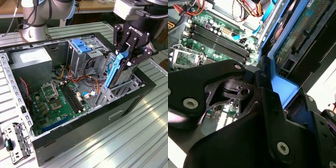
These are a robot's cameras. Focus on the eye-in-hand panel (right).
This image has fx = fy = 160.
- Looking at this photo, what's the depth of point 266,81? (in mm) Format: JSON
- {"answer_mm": 114}
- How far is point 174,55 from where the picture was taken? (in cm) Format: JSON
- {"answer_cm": 37.0}
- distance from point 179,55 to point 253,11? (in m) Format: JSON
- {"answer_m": 0.219}
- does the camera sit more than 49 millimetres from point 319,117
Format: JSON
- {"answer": true}
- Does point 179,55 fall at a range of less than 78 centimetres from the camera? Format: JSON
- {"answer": true}
